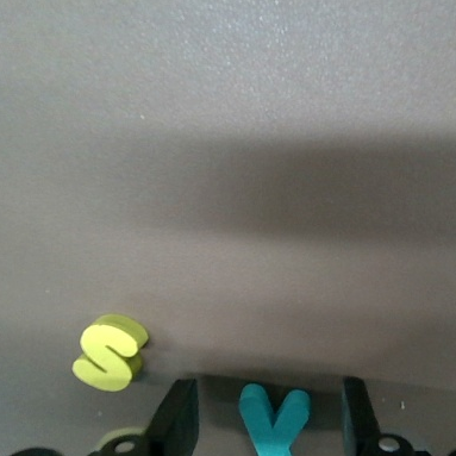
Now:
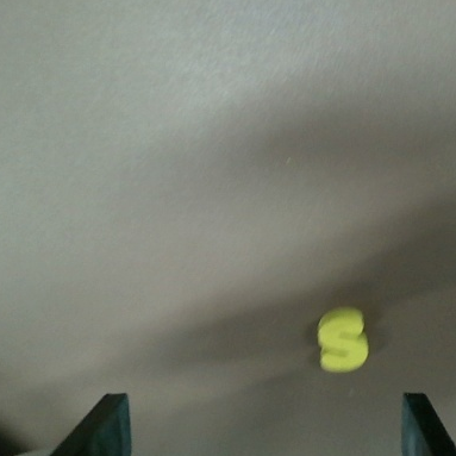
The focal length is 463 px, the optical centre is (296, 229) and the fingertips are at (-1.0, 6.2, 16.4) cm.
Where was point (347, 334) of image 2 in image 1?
[114, 349]
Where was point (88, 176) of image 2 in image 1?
out of view
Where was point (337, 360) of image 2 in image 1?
[92, 371]
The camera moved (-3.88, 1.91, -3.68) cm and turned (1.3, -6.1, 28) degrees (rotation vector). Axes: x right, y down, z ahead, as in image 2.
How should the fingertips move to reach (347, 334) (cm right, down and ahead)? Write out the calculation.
In image 1: (114, 349)
Lens distortion: small
Without the rotation = (114, 349) rotated by (-1.3, 6.1, -28) degrees = (243, 415)
Parallax in x = 243 − 347 = -104 px
Pixels from centre = 243 − 296 = -53 px
Depth = (focal length × move right − pixels from centre × move ahead) / parallax = (463 × (-3.88) − (-53) × (-3.68)) / (-104) = (-1796.44 − 195.04) / (-104) = -1991.48 / (-104) = 19.1 cm
Right of the camera = (x − centre x) × depth / focal length = (347 − 296) × 19.1 / 463 = 2.1 cm
Down from the camera = (y − centre y) × depth / focal length = (334 − 229) × 19.1 / 463 = 4.3 cm
Offset = (right, down, depth) − fingertips = (2.1, 4.3, 19.1) − (-1.0, 6.2, 16.4) = (3.1, -1.9, 2.7) cm
Between the fingers? no
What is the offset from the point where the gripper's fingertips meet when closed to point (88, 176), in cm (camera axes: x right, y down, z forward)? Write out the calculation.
In image 1: out of view, so can't triangulate
Depth by eye ≈ 18.6 cm
Right of the camera = (x − centre x) × depth / focal length = (88 − 296) × 18.6 / 463 = -8.4 cm
Down from the camera = (y − centre y) × depth / focal length = (176 − 229) × 18.6 / 463 = -2.1 cm
Offset = (right, down, depth) − fingertips = (-8.4, -2.1, 18.6) − (-1.0, 6.2, 16.4) = (-7.4, -8.3, 2.2) cm
Between the fingers? no
